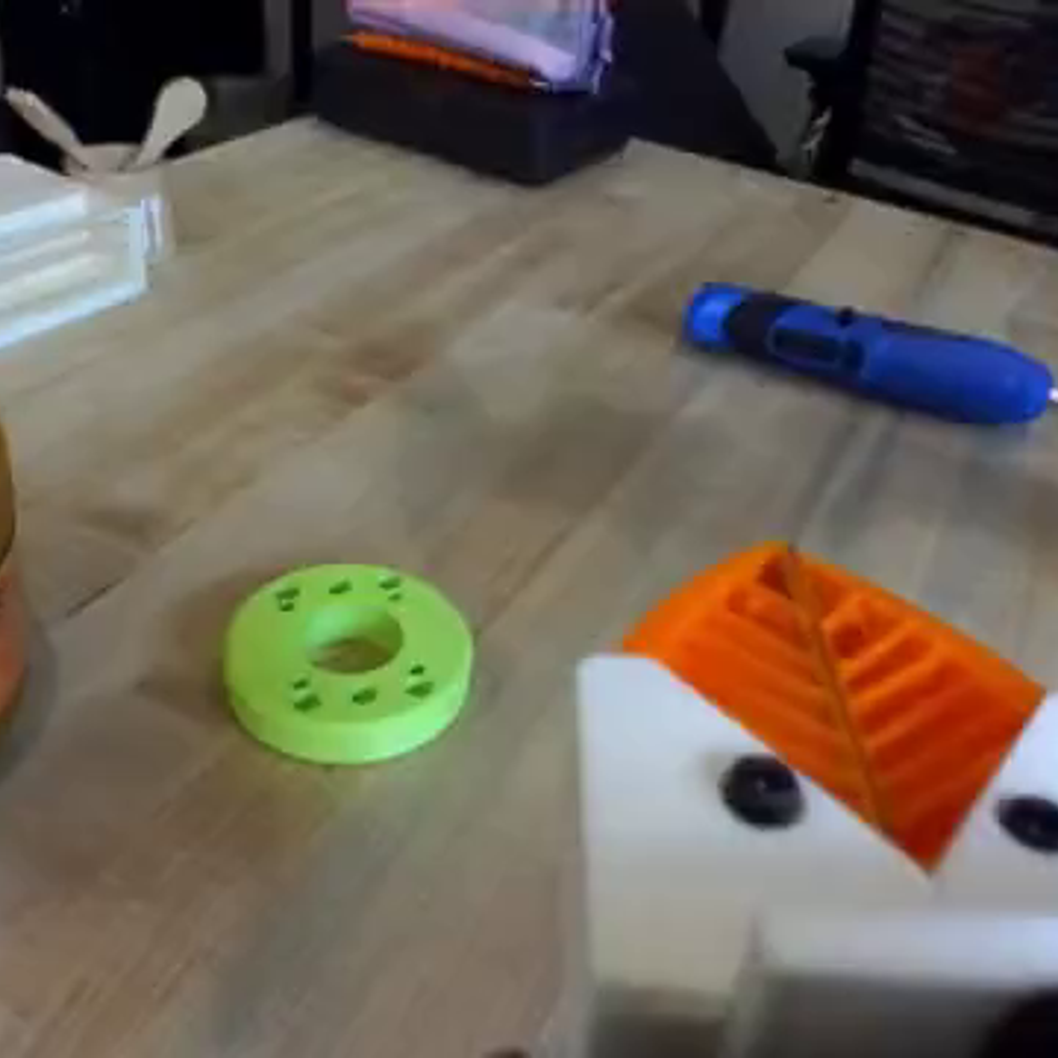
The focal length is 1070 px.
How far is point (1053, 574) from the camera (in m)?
0.499
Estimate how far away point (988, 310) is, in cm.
74.8
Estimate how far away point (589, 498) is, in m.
0.508
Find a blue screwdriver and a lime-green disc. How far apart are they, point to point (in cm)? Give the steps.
Blue screwdriver: pixel (956, 377), depth ≈ 58.8 cm
Lime-green disc: pixel (348, 650), depth ≈ 39.7 cm
Offset in the image plane ≈ 33.0 cm
Depth offset = 58.8 - 39.7 = 19.1 cm
Straight-line distance = √(offset in the image plane² + depth offset²) = √(33.0² + 19.1²) = 38.1 cm
